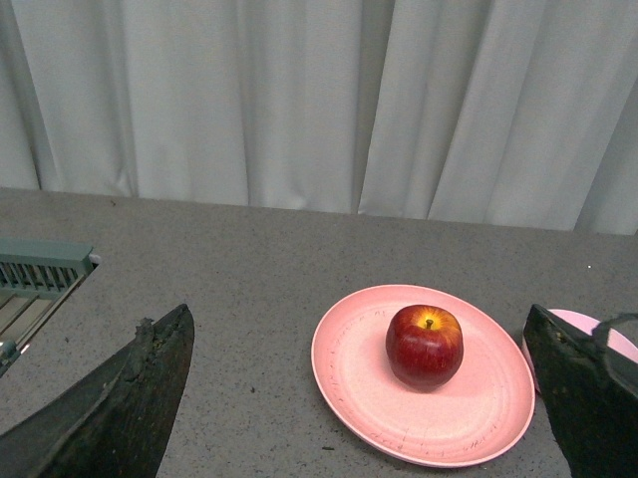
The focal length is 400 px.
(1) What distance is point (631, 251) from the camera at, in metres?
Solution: 0.679 metres.
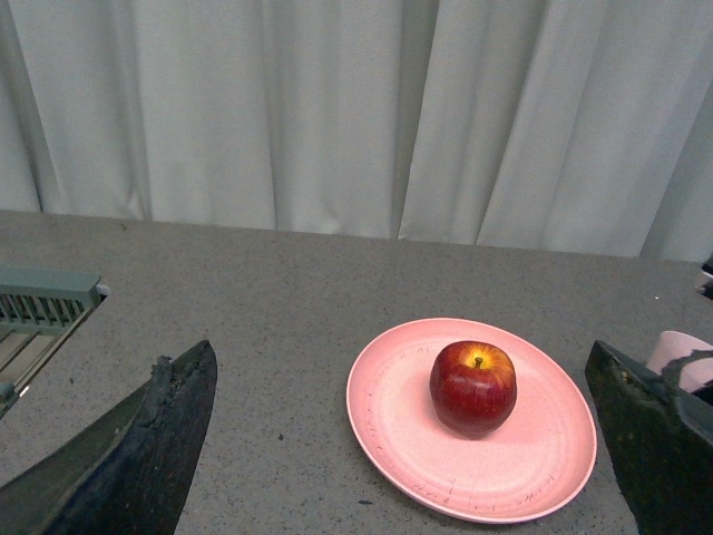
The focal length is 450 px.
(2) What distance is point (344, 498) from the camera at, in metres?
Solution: 0.359 metres.
